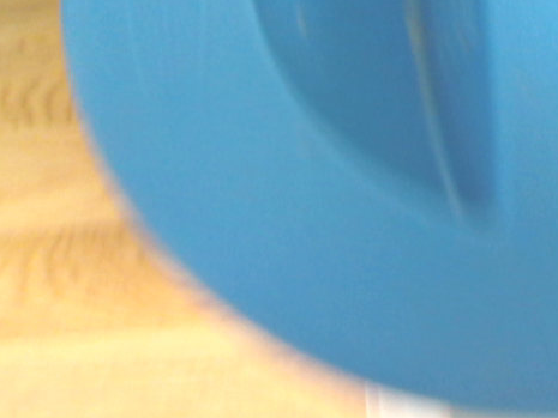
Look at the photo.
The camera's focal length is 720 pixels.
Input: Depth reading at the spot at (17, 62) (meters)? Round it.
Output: Estimated at 0.35 meters.
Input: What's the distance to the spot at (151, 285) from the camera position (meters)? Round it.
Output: Close to 0.33 meters.
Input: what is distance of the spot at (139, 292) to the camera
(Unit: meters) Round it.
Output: I'd say 0.33 meters.
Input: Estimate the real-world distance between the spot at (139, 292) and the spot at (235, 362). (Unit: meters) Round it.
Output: The distance is about 0.05 meters.
